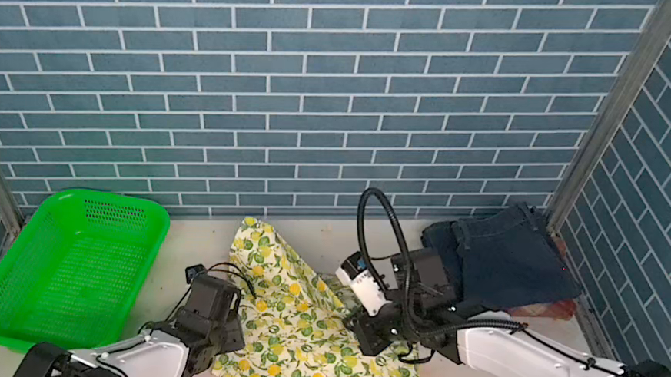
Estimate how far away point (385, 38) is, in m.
0.962
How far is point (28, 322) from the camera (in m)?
1.079
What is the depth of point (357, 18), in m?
0.932
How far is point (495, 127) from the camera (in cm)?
109.9
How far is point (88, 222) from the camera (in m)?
1.198
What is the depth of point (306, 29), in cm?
95.0
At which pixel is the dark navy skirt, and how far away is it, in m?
(513, 257), 1.094 m
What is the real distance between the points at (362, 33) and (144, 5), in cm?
36.5
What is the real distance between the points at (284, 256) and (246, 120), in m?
0.273
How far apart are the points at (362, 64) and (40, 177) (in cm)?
70.0
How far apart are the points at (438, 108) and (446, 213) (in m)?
0.295
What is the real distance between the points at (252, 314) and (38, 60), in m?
0.592
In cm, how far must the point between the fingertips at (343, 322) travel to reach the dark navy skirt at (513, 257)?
39.9
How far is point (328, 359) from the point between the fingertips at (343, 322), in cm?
9.5
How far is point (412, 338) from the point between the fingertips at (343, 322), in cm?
16.6
